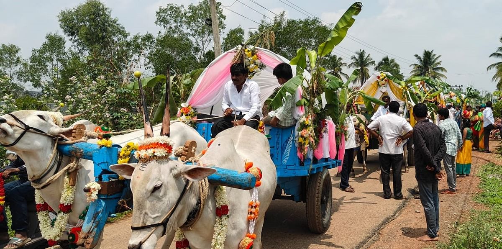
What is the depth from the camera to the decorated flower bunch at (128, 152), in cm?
279.3
